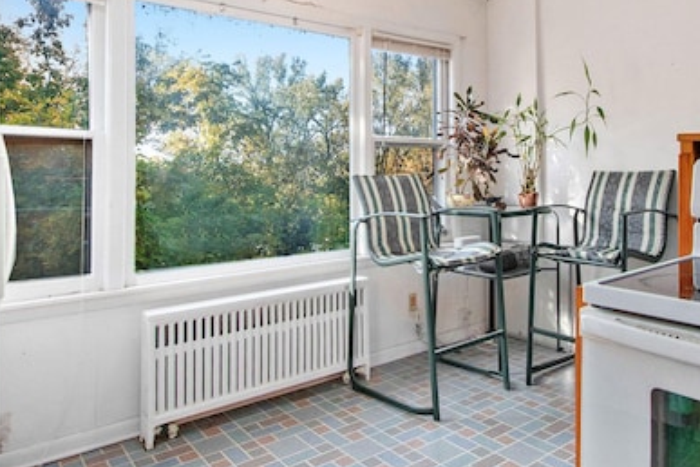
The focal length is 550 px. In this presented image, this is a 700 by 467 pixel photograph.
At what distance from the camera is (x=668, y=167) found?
9.31 feet

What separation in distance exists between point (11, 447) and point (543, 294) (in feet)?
9.24

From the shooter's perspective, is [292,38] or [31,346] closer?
[31,346]

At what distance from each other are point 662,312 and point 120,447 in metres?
2.33

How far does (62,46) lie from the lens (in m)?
2.46

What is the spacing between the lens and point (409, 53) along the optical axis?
137 inches

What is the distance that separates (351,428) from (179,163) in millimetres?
1479

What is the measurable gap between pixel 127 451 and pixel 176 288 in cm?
68

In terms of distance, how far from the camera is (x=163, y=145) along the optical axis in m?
2.72

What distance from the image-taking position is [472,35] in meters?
3.67

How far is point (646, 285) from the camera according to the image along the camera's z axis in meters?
1.06

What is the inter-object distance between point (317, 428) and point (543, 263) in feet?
5.88

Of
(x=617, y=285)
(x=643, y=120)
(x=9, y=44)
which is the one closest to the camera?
(x=617, y=285)

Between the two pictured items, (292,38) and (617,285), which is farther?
(292,38)

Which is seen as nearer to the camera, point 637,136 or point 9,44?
point 9,44

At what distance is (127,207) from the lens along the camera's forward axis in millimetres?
2588

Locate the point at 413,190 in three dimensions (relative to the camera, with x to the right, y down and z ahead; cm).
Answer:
(38, -25, 317)

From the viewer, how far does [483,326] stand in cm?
387

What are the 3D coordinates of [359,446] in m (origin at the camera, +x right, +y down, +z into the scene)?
(0.05, 0.88, 2.44)

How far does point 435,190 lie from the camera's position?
12.4 ft

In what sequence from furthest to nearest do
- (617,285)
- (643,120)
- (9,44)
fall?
(643,120)
(9,44)
(617,285)

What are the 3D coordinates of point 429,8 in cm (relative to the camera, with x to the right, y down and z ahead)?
(52, -147, 345)

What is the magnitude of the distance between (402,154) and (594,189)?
3.91 feet
